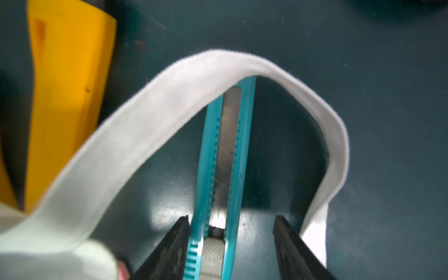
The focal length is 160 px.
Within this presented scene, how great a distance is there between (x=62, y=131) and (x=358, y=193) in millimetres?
186

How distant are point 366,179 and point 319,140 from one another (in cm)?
4.2

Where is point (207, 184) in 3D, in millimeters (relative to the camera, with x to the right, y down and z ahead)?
(-11, 26, 95)

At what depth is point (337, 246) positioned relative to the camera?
0.364 feet

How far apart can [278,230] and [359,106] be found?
3.43 inches

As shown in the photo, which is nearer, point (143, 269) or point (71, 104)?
point (143, 269)

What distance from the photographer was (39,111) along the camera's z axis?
0.085 meters

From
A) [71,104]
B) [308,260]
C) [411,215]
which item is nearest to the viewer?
[308,260]

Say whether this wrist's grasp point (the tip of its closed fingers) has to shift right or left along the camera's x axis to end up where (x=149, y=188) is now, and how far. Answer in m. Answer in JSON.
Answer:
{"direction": "left", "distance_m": 0.052}

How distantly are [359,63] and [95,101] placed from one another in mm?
159

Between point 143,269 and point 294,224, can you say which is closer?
point 143,269

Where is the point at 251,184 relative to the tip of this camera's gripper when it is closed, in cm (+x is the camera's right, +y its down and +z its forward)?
(1.7, -2.2, 1.0)

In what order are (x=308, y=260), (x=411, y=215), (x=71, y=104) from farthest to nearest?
(x=411, y=215)
(x=71, y=104)
(x=308, y=260)

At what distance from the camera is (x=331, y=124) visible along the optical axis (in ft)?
0.313

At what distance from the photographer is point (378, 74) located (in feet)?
0.317

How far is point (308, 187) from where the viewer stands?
0.105m

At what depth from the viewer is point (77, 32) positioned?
0.079 metres

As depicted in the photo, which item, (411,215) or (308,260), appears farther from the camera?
(411,215)

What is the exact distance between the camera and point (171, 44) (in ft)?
0.310

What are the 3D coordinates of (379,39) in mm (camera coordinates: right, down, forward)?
(93, -55, 94)

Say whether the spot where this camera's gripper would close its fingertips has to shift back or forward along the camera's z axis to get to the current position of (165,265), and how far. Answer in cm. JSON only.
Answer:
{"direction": "back", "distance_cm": 2.8}

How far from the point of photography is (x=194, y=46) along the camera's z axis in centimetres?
9.5

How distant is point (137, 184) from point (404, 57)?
0.604ft

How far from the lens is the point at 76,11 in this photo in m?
0.077

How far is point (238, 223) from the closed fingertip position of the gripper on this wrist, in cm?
0.8

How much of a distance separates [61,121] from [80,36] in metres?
0.043

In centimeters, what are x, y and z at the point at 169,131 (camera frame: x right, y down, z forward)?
(-3.5, -0.4, 9.7)
